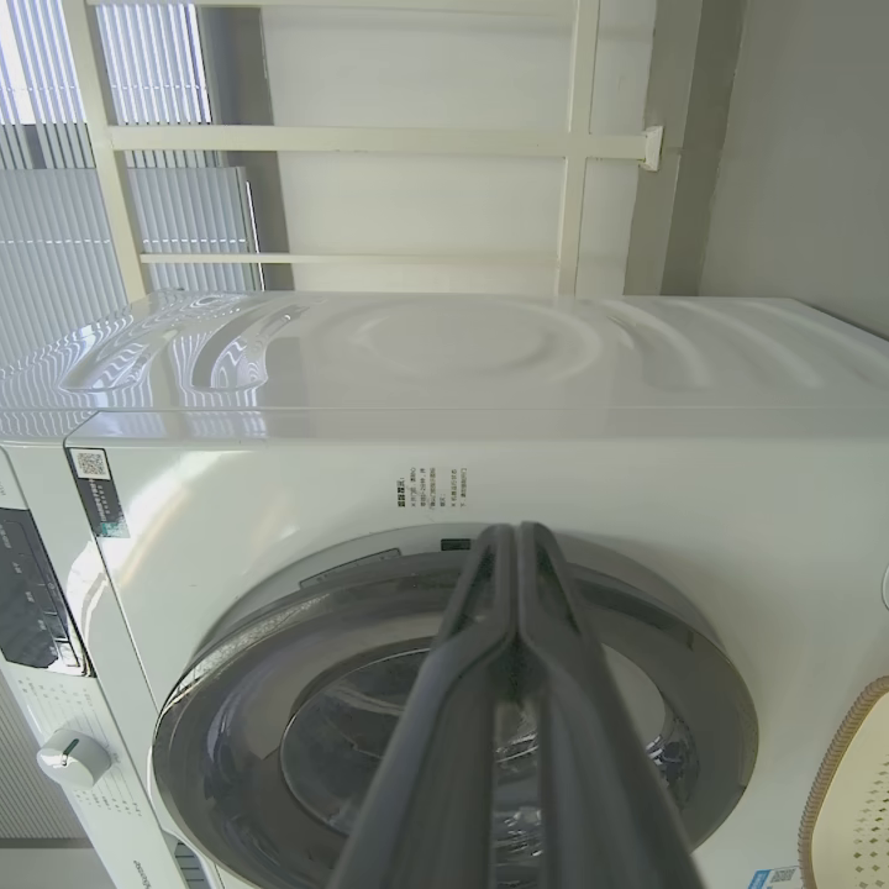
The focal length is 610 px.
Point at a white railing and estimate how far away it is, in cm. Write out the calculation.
Location: (577, 146)
Edge pixels: (93, 150), (659, 150)
Size in the image = 659 - 93 = 566 px
True size ~ 88.5 cm
Distance from the camera = focal length * true size / size in the image = 610 * 88.5 / 566 = 95.4 cm
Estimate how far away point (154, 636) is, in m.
0.390
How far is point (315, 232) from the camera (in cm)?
108.0
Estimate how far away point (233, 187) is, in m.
1.036
